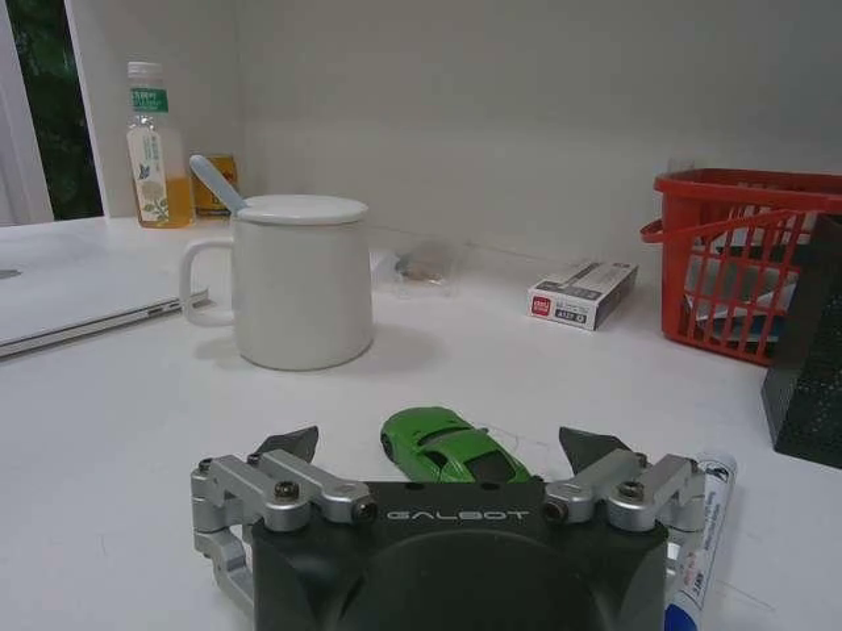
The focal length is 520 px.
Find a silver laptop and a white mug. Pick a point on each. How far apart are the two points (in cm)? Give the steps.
Silver laptop: pixel (66, 289), depth ≈ 41.0 cm
White mug: pixel (299, 316), depth ≈ 30.2 cm
Gap across the image ≈ 21.5 cm
Depth gap = 41.0 - 30.2 = 10.8 cm
Straight-line distance = √(gap across the image² + depth gap²) = √(21.5² + 10.8²) = 24.1 cm
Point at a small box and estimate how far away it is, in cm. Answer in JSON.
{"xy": [576, 296], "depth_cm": 39.5}
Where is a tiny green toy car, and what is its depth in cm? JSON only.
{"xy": [434, 446], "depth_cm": 20.9}
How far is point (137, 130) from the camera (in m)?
0.630
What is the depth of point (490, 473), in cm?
19.2
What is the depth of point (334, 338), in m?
0.314
